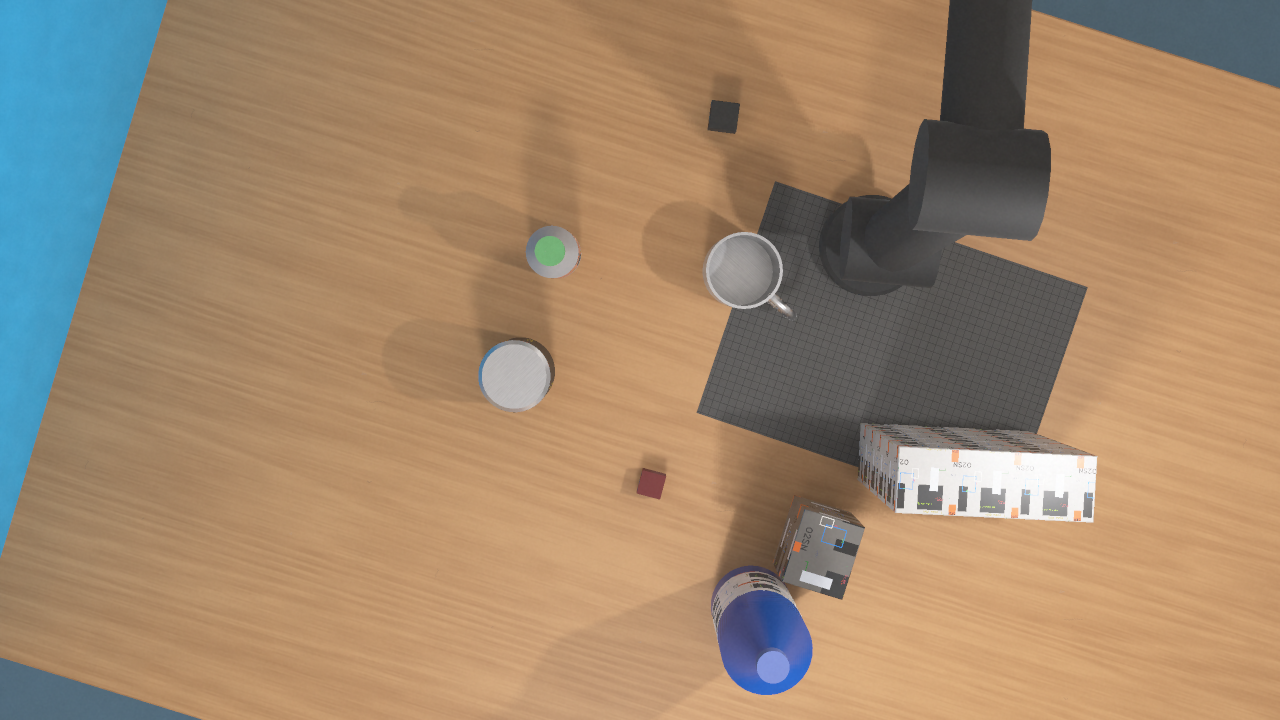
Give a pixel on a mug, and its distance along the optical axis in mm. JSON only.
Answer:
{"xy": [745, 273], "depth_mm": 1899}

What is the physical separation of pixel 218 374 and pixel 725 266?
1.840 feet

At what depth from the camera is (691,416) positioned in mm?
1910

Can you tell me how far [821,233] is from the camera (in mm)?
1887

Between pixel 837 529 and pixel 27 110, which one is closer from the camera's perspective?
pixel 27 110

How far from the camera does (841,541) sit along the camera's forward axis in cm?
179.3

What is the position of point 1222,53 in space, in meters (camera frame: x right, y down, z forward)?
(0.843, -0.443, 2.548)

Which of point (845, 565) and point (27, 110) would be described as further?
point (845, 565)

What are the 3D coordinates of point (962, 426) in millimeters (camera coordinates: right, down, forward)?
(350, 72, 1911)

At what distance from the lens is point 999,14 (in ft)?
4.321

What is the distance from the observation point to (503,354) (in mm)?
1797

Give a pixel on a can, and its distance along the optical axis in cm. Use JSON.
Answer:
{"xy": [516, 374], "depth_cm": 179.7}

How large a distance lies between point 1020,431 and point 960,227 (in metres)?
0.654

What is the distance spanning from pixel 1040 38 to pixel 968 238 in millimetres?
228

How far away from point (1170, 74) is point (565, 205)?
26.24 inches

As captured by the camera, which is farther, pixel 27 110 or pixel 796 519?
pixel 796 519

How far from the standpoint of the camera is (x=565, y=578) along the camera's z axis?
1917mm

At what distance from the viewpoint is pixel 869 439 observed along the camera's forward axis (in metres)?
1.833

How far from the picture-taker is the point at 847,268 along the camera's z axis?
171.1cm
